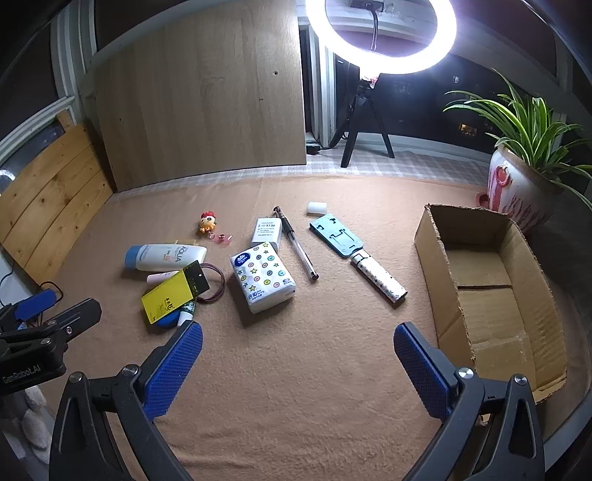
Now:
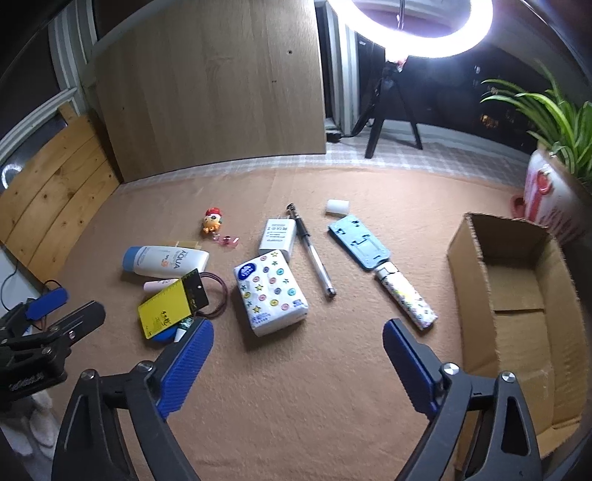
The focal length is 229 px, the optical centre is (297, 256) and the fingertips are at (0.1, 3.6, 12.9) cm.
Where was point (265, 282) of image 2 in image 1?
[258, 267]
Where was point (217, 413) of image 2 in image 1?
[218, 385]
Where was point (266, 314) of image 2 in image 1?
[260, 291]
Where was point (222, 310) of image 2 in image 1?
[220, 295]
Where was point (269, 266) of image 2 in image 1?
[261, 254]
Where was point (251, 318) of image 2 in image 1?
[248, 295]
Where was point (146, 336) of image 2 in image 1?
[150, 322]
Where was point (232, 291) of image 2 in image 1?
[228, 278]
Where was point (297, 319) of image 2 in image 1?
[286, 296]
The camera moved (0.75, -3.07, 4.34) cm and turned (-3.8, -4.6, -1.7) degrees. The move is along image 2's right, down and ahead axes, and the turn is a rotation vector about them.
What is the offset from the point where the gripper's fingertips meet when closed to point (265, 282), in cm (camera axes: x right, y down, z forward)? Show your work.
In image 1: (258, 267)
Lens distortion: small
With the camera's turn undone = (258, 267) rotated by (3.8, 4.6, 1.7) degrees = (277, 251)
Parallax in y = 251 − 282 = -31 px
Pixels from centre = 251 − 256 = -5 px
Depth = (focal length × move down − pixels from centre × move ahead) ÷ parallax = (229 × (-3.07) − (-5) × 4.34) ÷ (-31) = (-703.03 − (-21.7)) ÷ (-31) = -681.33 ÷ (-31) = 22.0 cm
Right of the camera = (x − centre x) × depth ÷ focal length = (265 − 297) × 22.0 ÷ 229 = -3.1 cm
Down from the camera = (y − centre y) × depth ÷ focal length = (282 − 256) × 22.0 ÷ 229 = 2.5 cm
Offset = (right, down, depth) − fingertips = (-3.1, 2.5, 22.0) − (0.1, 3.6, 12.9) = (-3.2, -1.1, 9.1) cm
Between the fingers? no
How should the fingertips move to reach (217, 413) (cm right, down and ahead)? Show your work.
In image 1: (218, 385)
Lens distortion: too large to triangulate
Estimated depth ≈ 16.6 cm
Right of the camera ≈ -7.4 cm
Down from the camera ≈ 14.7 cm
Offset = (right, down, depth) − fingertips = (-7.4, 14.7, 16.6) − (0.1, 3.6, 12.9) = (-7.5, 11.1, 3.7) cm
Between the fingers? no
